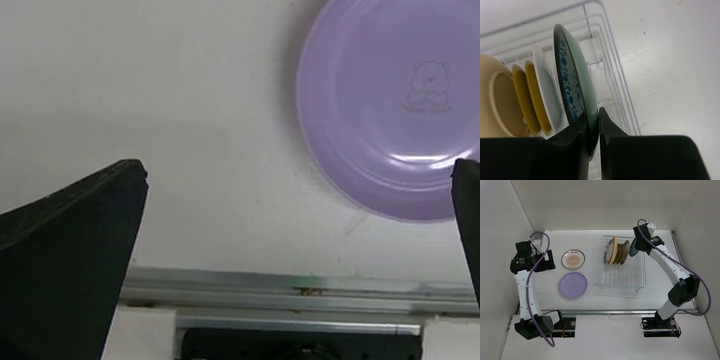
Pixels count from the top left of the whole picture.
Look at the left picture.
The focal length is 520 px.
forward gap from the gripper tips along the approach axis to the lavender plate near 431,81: 177 mm.
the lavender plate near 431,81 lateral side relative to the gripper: Right.
